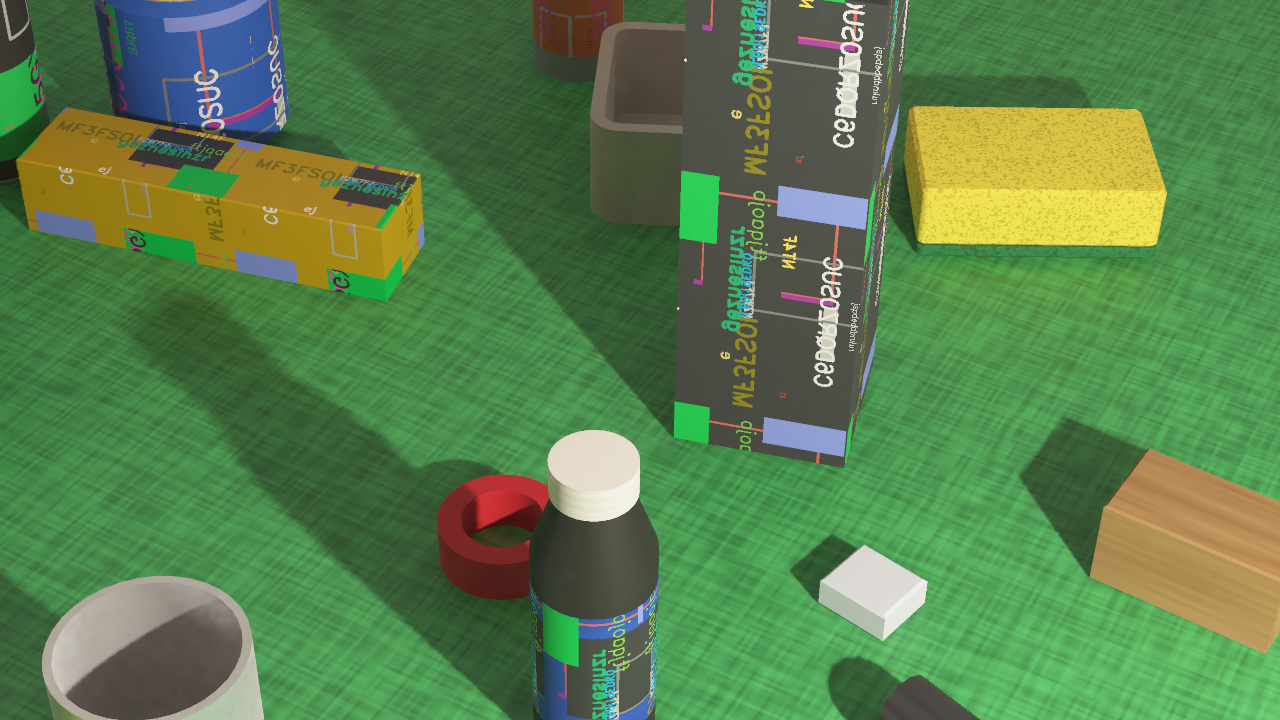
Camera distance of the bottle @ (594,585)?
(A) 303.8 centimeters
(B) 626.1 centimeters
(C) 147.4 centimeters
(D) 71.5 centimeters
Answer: (D)
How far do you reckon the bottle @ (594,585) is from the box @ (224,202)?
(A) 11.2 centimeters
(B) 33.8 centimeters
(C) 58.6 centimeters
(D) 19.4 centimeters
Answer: (B)
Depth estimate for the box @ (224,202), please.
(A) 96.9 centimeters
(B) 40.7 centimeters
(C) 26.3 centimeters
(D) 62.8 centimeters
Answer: (A)
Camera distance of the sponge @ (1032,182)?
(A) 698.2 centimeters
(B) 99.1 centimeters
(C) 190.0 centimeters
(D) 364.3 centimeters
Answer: (B)
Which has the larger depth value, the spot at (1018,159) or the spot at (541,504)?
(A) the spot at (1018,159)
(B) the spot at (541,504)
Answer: (A)
